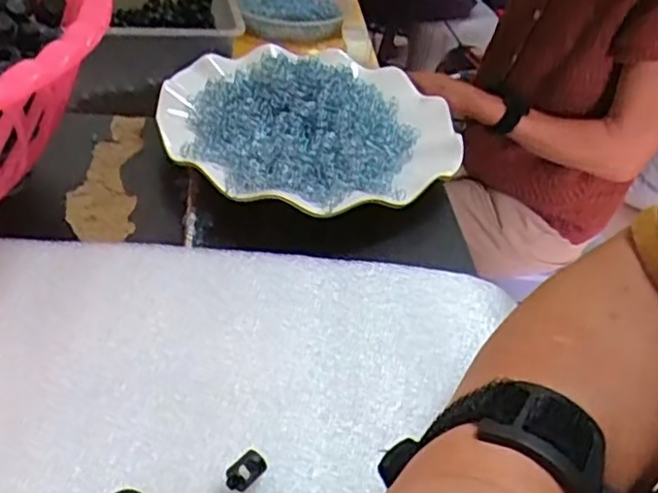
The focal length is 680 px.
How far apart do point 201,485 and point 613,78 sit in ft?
2.444

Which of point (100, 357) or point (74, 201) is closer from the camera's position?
point (100, 357)

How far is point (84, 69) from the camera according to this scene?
84.8 centimetres

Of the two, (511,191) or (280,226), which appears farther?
(511,191)

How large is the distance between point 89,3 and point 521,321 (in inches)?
9.34

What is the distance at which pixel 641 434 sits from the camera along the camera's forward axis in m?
0.220

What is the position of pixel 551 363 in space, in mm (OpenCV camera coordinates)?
(77, 40, 236)

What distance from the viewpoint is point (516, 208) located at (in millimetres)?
1043

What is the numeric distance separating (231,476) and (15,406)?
9.1 cm

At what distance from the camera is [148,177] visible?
0.409 m

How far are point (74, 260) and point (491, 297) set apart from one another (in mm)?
205

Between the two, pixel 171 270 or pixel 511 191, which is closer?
pixel 171 270

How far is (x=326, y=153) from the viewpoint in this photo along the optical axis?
39.1 cm

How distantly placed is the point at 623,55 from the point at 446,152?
477 mm

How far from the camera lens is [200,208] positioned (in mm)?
377

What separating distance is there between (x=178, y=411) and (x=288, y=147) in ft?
0.572

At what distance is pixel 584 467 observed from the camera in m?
0.186

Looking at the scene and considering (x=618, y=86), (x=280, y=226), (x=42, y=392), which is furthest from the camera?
(x=618, y=86)

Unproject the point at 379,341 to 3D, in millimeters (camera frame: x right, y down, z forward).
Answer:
(23, 43, 311)

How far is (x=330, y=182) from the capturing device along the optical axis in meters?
0.381

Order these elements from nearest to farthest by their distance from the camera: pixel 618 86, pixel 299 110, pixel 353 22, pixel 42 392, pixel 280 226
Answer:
pixel 42 392 → pixel 280 226 → pixel 299 110 → pixel 618 86 → pixel 353 22

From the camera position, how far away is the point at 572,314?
26.4cm

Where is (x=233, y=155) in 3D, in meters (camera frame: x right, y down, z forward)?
(-0.054, -0.051, 0.386)
